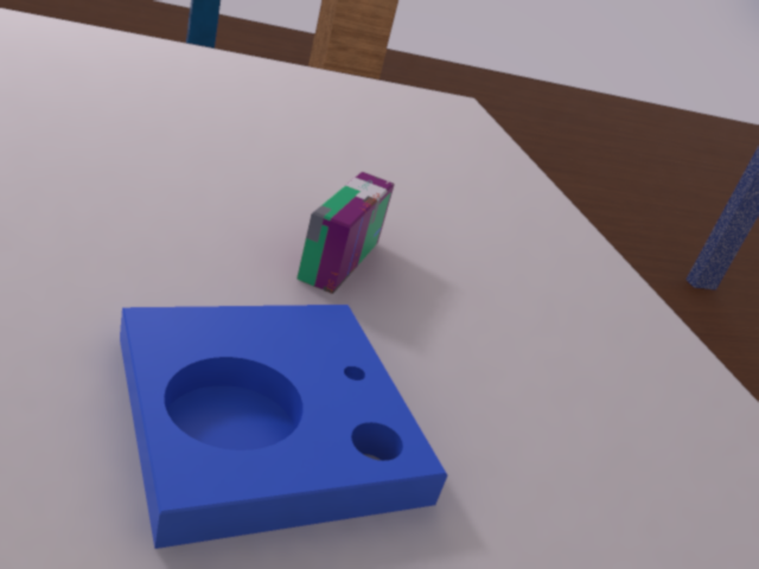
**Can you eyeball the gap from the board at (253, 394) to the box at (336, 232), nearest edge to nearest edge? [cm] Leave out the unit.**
2.2

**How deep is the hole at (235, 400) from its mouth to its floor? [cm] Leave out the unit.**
1.1

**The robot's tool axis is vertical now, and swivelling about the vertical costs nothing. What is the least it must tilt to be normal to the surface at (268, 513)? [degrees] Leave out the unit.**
90

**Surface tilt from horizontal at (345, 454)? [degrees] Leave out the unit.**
0

